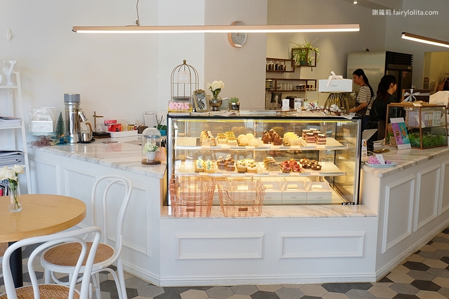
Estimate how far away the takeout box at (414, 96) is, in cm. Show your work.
Endpoints: (402, 94), (429, 95)
Actual size ≈ 29.1 cm
Size in pixels = √((429 − 402)² + (95 − 94)²) = 27 px
Focal length ≈ 450 px
Depth = focal length × actual size / size in pixels = 450 × 29.1 / 27 = 485.0 cm
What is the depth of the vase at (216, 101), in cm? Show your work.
Endpoints: (216, 89), (217, 110)
Actual size ≈ 19.3 cm
Size in pixels = √((217 − 216)² + (110 − 89)²) = 21 px
Depth = focal length × actual size / size in pixels = 450 × 19.3 / 21 = 413.6 cm
